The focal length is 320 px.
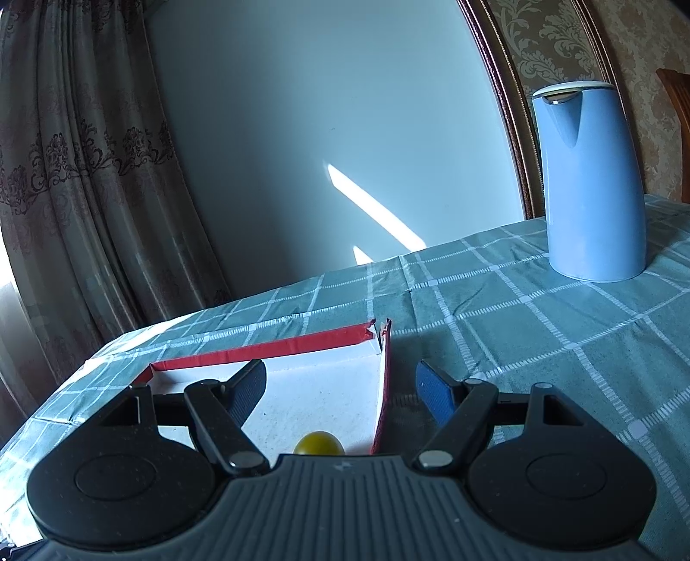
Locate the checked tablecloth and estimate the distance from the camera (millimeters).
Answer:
[518,311], 301 millimeters

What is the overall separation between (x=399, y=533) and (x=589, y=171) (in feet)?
1.225

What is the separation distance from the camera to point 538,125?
1.010ft

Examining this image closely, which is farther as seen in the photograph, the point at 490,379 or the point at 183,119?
the point at 183,119

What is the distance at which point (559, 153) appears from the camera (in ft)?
0.922

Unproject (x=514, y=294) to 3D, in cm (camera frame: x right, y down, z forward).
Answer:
(19.8, 0.8, 33.3)

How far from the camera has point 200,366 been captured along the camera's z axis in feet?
1.188

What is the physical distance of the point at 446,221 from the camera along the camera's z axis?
3.225 ft

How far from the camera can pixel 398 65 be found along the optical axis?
81.8 cm

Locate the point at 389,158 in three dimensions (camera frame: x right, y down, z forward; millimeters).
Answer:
(152, -411, 960)

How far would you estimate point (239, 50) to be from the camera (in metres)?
0.945

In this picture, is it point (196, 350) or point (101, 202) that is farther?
point (101, 202)

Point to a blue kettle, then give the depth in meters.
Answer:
[589, 181], 0.259 meters

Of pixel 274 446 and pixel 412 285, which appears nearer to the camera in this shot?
pixel 274 446

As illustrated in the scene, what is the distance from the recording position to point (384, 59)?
0.823m

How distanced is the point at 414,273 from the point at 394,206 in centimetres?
59.5

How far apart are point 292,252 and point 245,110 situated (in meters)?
0.586

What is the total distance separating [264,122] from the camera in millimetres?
1041

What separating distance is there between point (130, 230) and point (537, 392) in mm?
1192
